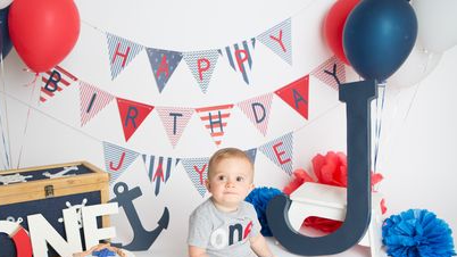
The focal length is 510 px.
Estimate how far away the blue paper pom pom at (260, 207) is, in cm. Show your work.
Edges: (264, 186), (264, 236)
Actual size: about 20.5 cm
Apparent size = 236 - 186 = 50 px
Depth = focal length * actual size / apparent size = 510 * 20.5 / 50 = 209.1 cm
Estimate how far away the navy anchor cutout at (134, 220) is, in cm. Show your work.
Edges: (139, 186), (139, 251)
Actual size: about 24.0 cm
Apparent size = 251 - 186 = 65 px
Depth = focal length * actual size / apparent size = 510 * 24.0 / 65 = 188.3 cm
